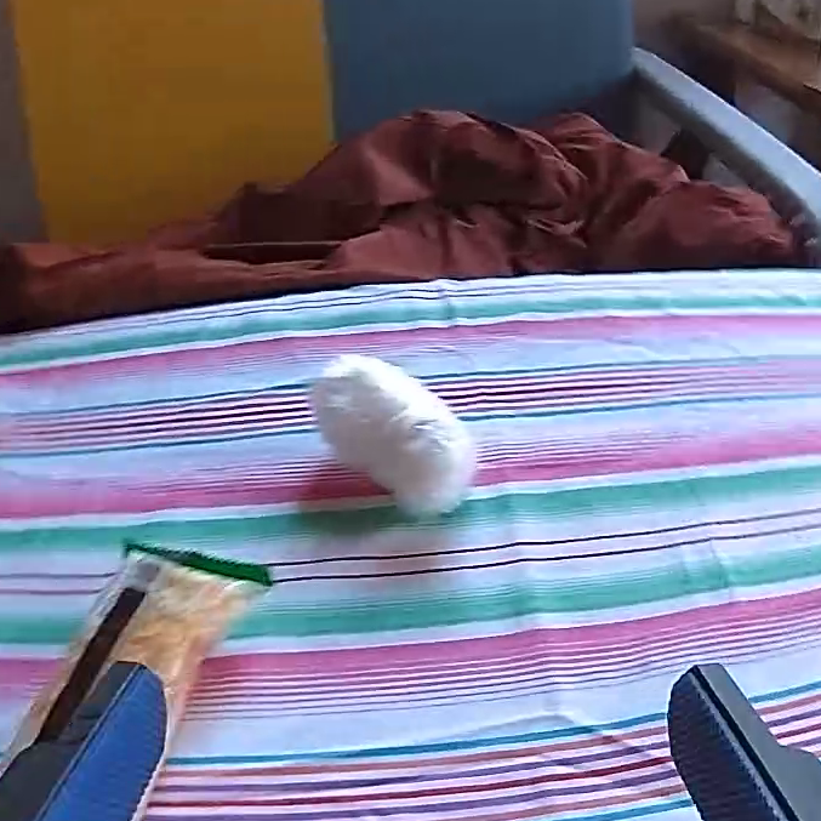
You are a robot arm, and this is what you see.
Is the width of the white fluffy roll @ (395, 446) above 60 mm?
No

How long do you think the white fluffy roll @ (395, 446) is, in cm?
About 7.8 cm

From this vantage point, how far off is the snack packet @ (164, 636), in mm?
About 239 mm

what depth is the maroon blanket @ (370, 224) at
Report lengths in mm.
About 525 mm

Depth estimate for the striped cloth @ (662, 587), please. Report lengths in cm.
About 27.6 cm

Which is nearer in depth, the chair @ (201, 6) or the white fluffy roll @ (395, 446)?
The white fluffy roll

